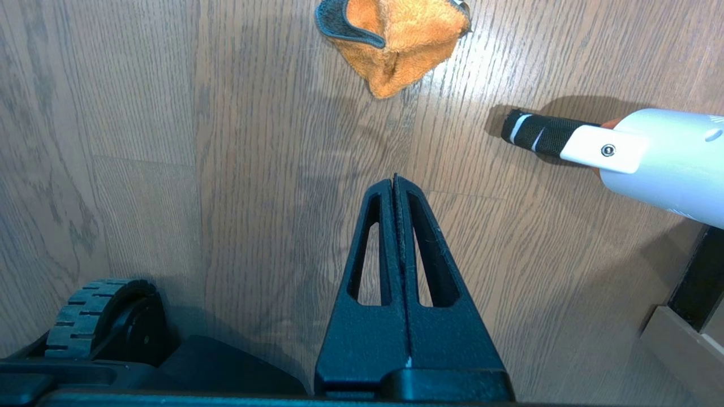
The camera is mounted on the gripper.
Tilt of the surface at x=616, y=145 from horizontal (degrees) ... 48
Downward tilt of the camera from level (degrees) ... 69
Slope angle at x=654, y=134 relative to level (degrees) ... 67
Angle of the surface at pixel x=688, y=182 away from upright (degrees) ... 22
